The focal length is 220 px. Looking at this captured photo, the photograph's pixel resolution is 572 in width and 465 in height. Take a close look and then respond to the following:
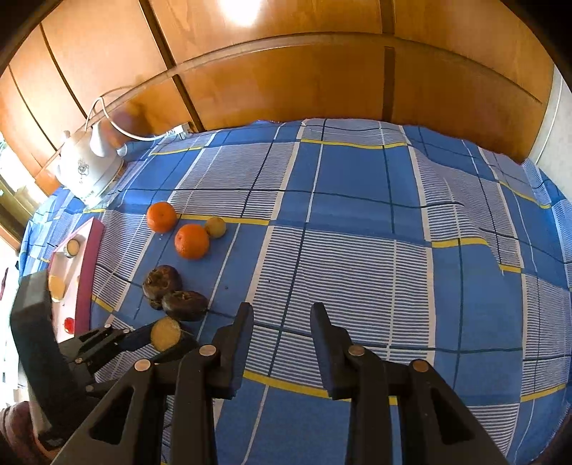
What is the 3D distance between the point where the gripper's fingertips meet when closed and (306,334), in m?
0.061

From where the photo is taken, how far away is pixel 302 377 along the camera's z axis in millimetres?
156

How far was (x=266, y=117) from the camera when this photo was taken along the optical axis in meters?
0.368

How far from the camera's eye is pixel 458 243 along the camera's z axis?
0.172 metres

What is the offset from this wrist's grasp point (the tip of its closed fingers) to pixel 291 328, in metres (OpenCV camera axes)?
(0.008, 0.030, 0.051)

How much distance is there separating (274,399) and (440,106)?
478 mm

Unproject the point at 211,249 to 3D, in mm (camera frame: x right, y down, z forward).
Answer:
(-79, -1, 238)

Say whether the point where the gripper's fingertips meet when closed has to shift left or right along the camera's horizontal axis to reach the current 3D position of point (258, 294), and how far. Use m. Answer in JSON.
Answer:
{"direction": "left", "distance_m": 0.022}

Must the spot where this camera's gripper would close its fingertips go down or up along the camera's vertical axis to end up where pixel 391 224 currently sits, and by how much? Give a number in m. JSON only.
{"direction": "up", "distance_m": 0.063}

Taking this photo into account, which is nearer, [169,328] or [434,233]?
[169,328]

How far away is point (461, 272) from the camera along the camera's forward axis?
0.529 feet

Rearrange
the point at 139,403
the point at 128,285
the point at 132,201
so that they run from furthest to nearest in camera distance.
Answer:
the point at 132,201, the point at 128,285, the point at 139,403

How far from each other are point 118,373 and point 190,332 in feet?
0.376

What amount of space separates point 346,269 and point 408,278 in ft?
0.201

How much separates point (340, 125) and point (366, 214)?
7.52 inches

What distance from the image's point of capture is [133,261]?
25.2 cm

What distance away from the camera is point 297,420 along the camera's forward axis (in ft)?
0.447

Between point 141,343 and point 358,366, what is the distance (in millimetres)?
191

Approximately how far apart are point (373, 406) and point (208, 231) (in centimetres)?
22.4

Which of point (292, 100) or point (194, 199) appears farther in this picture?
point (292, 100)

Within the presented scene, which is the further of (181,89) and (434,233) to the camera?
(181,89)

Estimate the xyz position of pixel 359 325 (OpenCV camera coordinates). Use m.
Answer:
(0.065, 0.064, 0.170)

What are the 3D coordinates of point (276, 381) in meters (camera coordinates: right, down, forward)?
(-0.004, 0.108, 0.158)

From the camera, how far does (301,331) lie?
177mm

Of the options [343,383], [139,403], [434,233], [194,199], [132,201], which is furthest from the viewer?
[132,201]

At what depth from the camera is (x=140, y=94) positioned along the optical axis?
1.055ft

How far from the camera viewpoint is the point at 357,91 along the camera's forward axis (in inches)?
11.12
